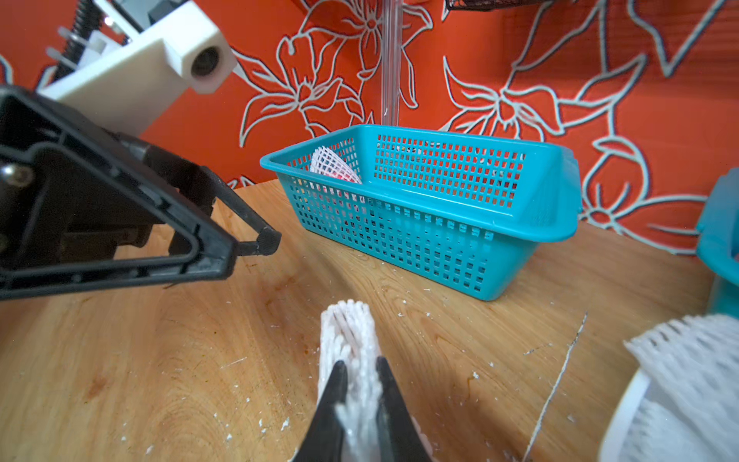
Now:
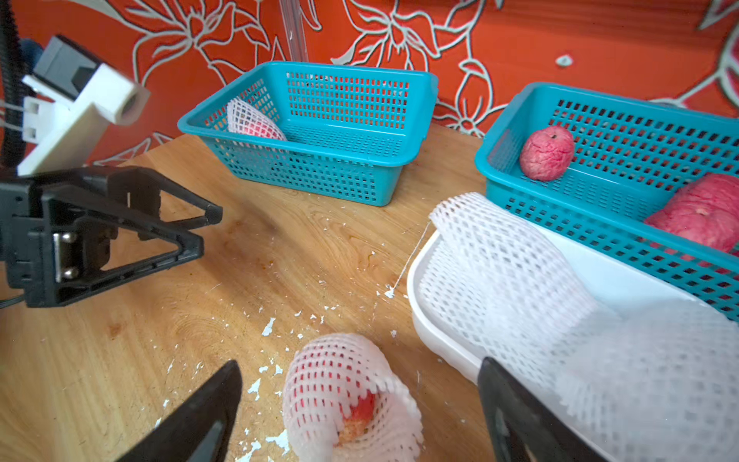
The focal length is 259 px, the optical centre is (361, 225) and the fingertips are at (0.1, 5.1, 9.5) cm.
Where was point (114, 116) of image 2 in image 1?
[182, 65]
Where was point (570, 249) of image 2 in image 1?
out of view
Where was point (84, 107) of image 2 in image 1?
[150, 42]
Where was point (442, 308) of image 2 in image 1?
out of view
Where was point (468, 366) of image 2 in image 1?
out of view
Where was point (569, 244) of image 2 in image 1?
out of view
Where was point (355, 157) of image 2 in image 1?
[470, 218]
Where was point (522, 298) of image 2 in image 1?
out of view
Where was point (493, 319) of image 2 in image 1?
out of view
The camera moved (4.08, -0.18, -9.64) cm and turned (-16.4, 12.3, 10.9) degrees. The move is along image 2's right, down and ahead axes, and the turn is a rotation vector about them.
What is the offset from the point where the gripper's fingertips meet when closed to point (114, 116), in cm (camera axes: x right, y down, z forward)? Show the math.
Same point in image 1: (182, 65)
Lens distortion: small
Without the rotation = (182, 65) rotated by (16.4, -12.3, -10.9) degrees = (-50, -61)
Parallax in y = -61 - 116 = -177 px
Pixels from centre = -61 - 225 = -286 px
Depth = (focal length * move down - pixels from centre * move ahead) / parallax = (259 * (-0.18) - (-286) * (-9.64)) / (-177) = (-46.62 - 2757.04) / (-177) = -2803.66 / (-177) = 15.8 cm
Right of the camera ≈ -15.1 cm
Down from the camera ≈ -6.2 cm
Offset = (right, down, depth) - fingertips = (-15.1, -6.2, 15.8) - (0.1, 5.1, 9.5) = (-15.2, -11.3, 6.3) cm
Between the fingers? no
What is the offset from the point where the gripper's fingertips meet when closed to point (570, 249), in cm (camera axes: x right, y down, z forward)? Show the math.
Same point in image 1: out of view, so can't triangulate
Depth ≈ 25.9 cm
Right of the camera = (x - centre x) * depth / focal length = (570 - 361) * 25.9 / 259 = 20.9 cm
Down from the camera = (y - centre y) * depth / focal length = (249 - 225) * 25.9 / 259 = 2.4 cm
Offset = (right, down, depth) - fingertips = (20.9, 2.4, 25.9) - (0.1, 5.1, 9.5) = (20.8, -2.7, 16.4) cm
Between the fingers? no
